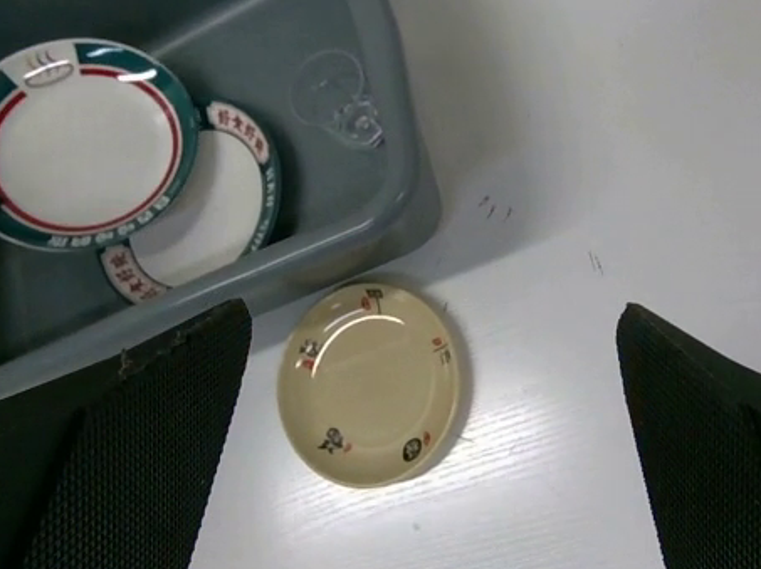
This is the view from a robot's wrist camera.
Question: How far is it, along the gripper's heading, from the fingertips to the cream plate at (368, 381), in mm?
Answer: 160

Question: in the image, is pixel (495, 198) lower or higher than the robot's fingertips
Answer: higher

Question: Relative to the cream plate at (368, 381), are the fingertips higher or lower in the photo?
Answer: higher

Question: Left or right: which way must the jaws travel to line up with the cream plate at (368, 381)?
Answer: left

